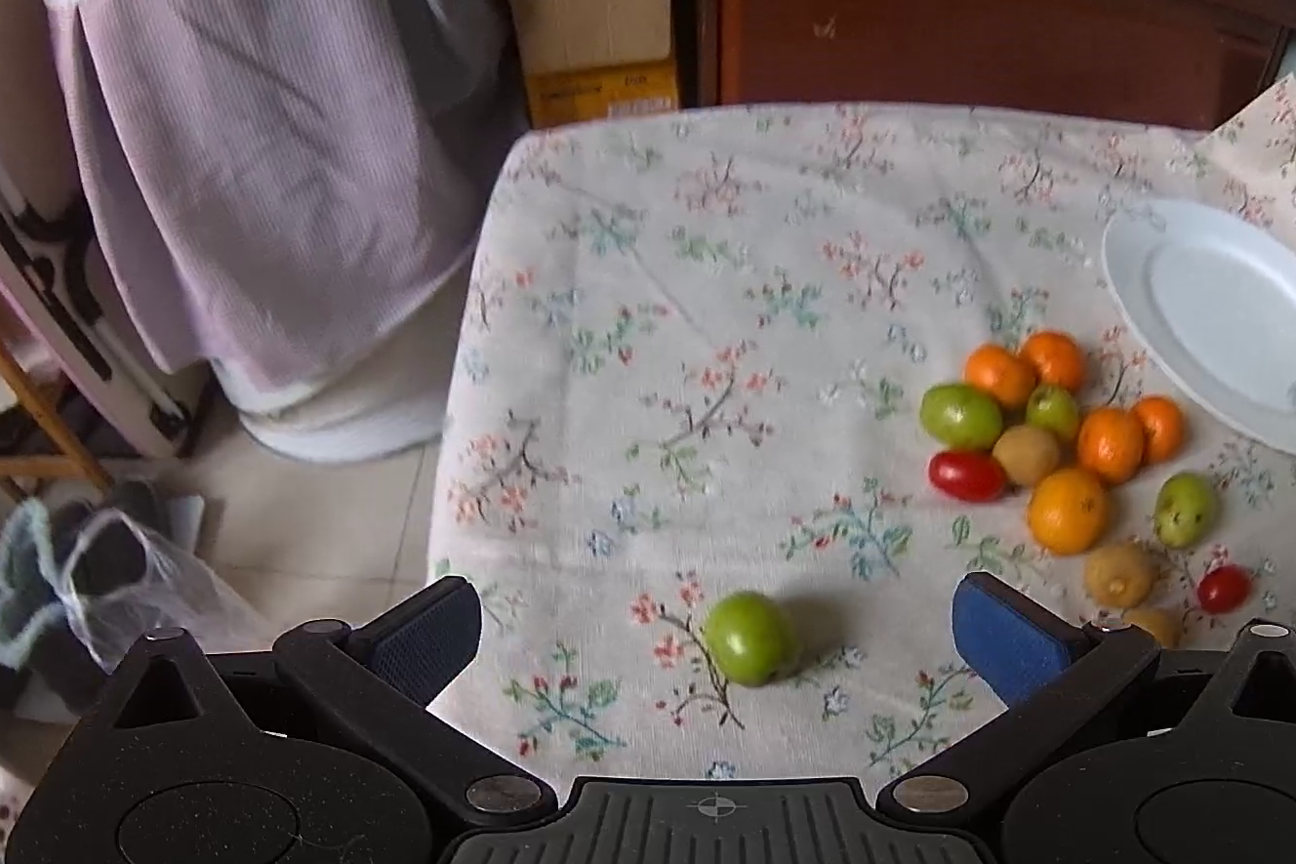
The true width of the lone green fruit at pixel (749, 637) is 29 millimeters.
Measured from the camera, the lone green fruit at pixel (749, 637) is 223 millimeters away.
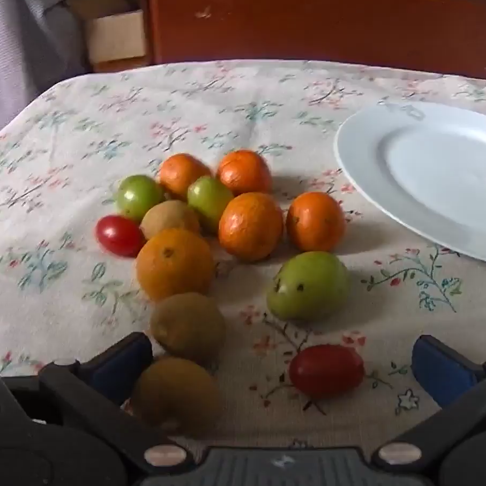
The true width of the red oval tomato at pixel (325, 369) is 27 millimeters.
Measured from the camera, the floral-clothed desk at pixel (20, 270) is 183 millimeters away.
